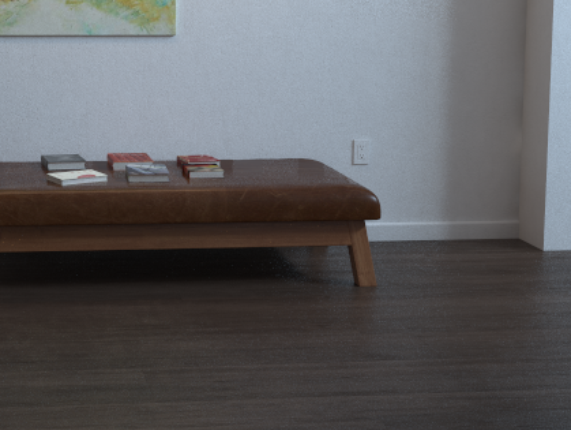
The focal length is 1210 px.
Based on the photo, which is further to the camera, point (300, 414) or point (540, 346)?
point (540, 346)

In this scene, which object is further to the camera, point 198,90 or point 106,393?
point 198,90

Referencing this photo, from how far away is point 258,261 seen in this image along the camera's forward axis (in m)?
5.86

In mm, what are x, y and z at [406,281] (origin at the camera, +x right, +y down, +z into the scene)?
(534, 293, 5576)

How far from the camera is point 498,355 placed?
15.0 ft

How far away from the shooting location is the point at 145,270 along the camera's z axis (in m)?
5.60

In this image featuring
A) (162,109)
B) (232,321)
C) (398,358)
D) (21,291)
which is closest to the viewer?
(398,358)

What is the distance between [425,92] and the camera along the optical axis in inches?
249

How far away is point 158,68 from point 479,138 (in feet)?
5.62

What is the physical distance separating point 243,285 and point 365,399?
4.76ft

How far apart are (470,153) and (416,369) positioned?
229 cm

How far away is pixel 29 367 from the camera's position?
419 centimetres

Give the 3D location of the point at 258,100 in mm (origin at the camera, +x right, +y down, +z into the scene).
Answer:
(-137, -578, 6119)

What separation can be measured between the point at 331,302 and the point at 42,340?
51.0 inches

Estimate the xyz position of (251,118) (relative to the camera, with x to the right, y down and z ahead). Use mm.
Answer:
(-171, -489, 6126)

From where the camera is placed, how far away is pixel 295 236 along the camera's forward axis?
539cm

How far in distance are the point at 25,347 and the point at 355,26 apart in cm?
261

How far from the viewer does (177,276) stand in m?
5.52

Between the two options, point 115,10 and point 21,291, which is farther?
point 115,10

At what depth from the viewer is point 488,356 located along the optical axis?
14.9 feet

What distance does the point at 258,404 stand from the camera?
394 cm

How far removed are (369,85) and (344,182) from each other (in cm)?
94

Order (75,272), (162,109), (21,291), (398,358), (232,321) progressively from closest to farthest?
(398,358), (232,321), (21,291), (75,272), (162,109)
